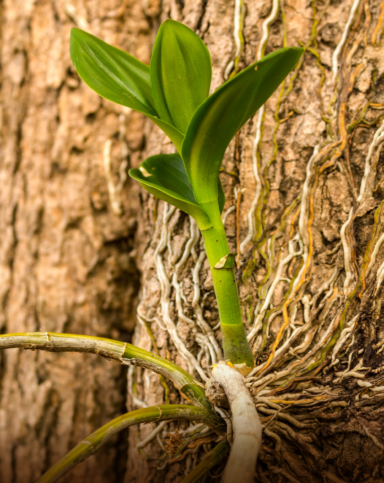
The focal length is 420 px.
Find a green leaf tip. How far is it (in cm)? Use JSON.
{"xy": [229, 117], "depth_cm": 18.2}
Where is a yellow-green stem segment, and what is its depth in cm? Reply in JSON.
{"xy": [226, 293], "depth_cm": 21.0}
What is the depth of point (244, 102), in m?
0.180
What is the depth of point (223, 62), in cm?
27.0
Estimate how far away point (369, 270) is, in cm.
22.6
